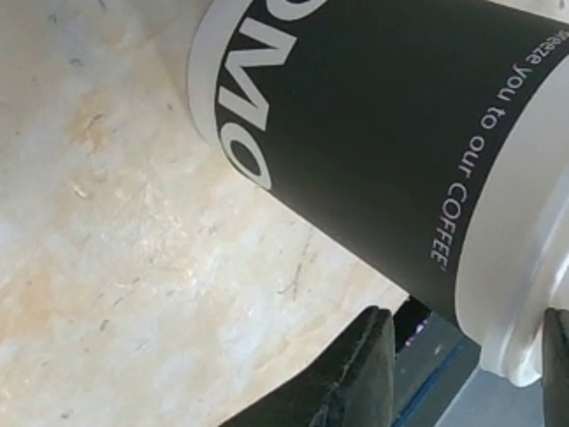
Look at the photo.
Pixel (x=132, y=108) appears at a camera distance of 200 millimetres.
Comparing pixel (x=320, y=387) with pixel (x=74, y=253), the nearer to the camera is pixel (x=320, y=387).
Measured from the camera, the farther of pixel (x=511, y=190) and pixel (x=355, y=71) is pixel (x=355, y=71).
From the lens, pixel (x=524, y=301) is about 138 millimetres away.
The segment joining pixel (x=132, y=108) and pixel (x=355, y=71) has a length of 61 millimetres.
The 3D distance between pixel (x=511, y=190) and pixel (x=320, y=387) comes to 59 millimetres.
In this image, the depth of pixel (x=434, y=27) is roughly 165 millimetres.
The real-world distance between pixel (x=434, y=27) and pixel (x=74, y=253) is approximately 107 millimetres.
